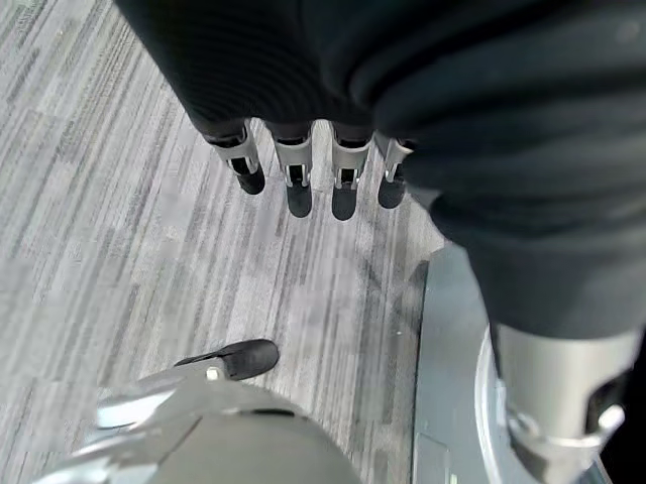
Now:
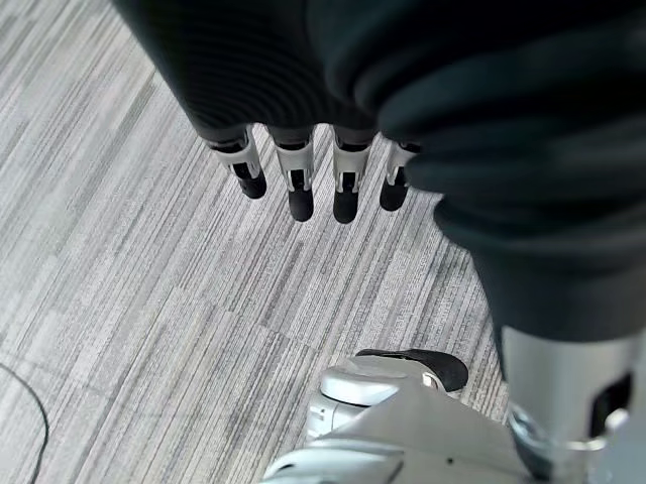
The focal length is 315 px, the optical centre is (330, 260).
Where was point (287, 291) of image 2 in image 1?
[127, 342]
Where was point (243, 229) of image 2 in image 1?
[59, 282]
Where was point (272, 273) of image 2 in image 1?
[105, 326]
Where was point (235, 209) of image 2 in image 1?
[44, 260]
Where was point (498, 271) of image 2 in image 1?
on the gripper
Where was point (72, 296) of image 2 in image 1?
out of view
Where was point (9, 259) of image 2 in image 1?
out of view
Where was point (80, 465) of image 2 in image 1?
out of view
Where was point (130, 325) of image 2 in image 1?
out of view
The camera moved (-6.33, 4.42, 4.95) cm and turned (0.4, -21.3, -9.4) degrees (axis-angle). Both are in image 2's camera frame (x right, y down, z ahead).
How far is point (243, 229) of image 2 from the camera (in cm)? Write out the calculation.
Same point in image 1: (59, 282)
Lens distortion: small
With the camera's turn undone = (59, 282) rotated by (-0.4, 21.3, 9.4) degrees = (219, 252)
Disparity in x = 219 − 243 = -24 px
Pixels from centre = 219 − 330 = -111 px
Depth = (focal length × move right − pixels from centre × move ahead) / disparity = (315 × (-6.33) − (-111) × 4.95) / (-24) = (-1993.95 − (-549.45)) / (-24) = -1444.5 / (-24) = 60.2 cm
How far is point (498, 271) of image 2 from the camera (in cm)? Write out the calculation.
Same point in image 1: it moves with the camera, so can't triangulate
Depth ≈ 7.6 cm
